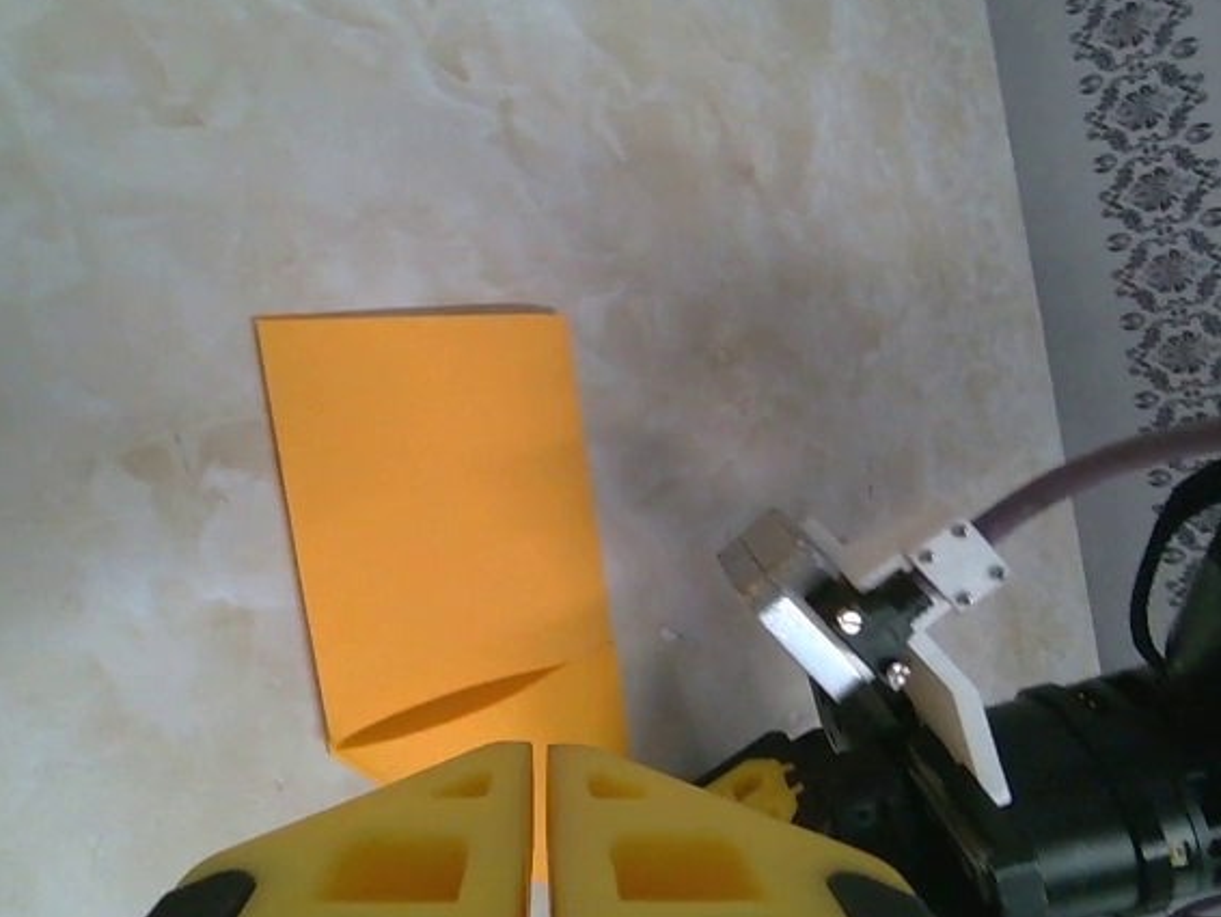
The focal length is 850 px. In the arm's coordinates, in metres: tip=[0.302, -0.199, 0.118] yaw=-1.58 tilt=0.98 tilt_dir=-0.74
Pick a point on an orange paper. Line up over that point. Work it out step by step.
Orange paper: pixel (430, 445)
Where the gripper would land: (165, 724)
Offset right in the image ≈ 0.059 m
Offset up in the image ≈ 0.068 m
Image right, in the arm's axes = (cos(yaw), sin(yaw)) = (cos(-1.58), sin(-1.58)) = (-0.009, -1.000)
Image up, in the arm's axes = (-sin(yaw), cos(yaw)) = (1.000, -0.009)
Move = offset right * image right + offset up * image up = 0.059 * (-0.009, -1.000) + 0.068 * (1.000, -0.009) = (0.067, -0.060) m
New position = tip + move = (0.302, -0.199) + (0.067, -0.060) = (0.369, -0.259) m
Distance to move = sqrt(0.067^2 + (-0.060)^2) = 0.090 m
Already lined up (within 0.02 m)? 0.090 >= 0.02, so no
